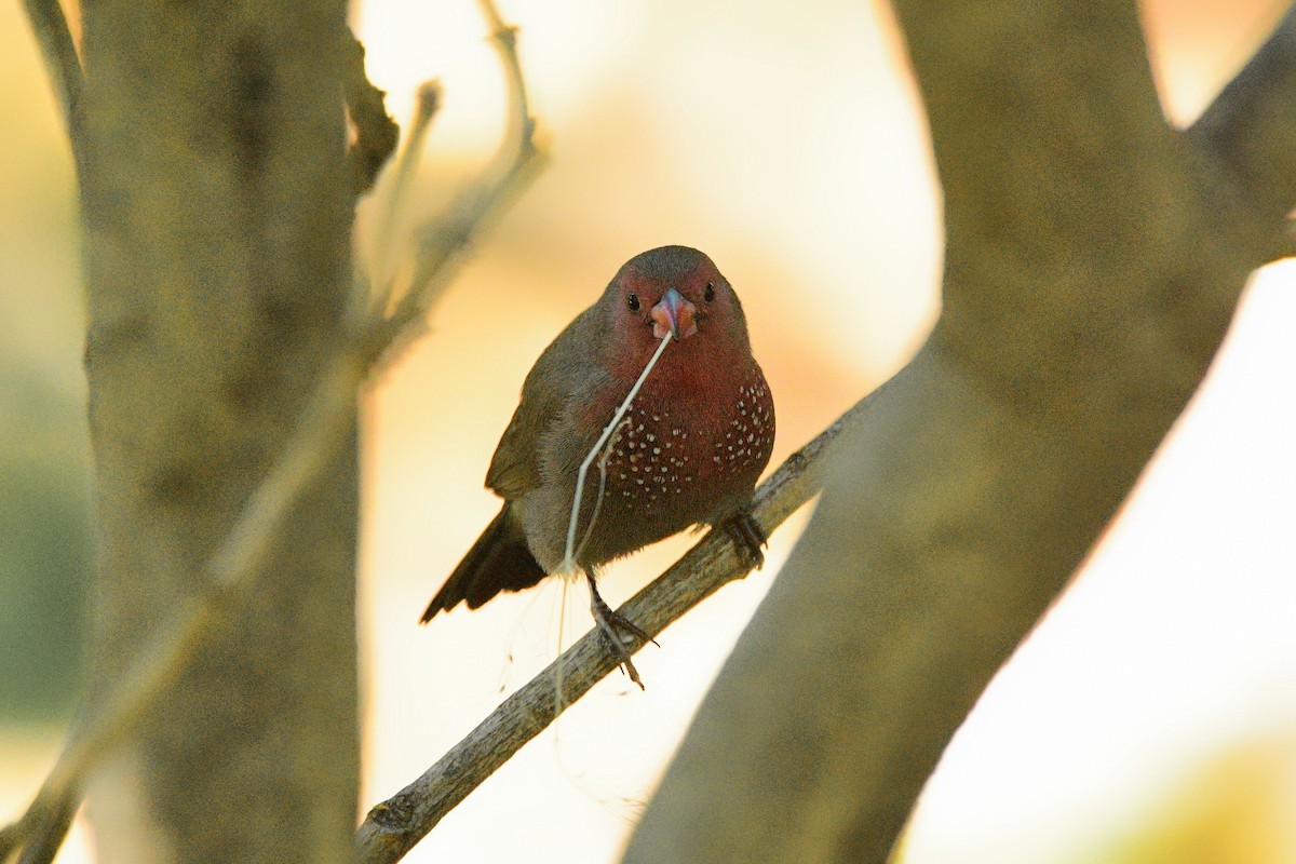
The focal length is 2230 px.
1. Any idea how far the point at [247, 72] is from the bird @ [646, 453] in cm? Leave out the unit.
14.9
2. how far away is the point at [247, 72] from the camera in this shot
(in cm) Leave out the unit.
28.0
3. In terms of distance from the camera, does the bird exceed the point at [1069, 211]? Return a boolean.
True
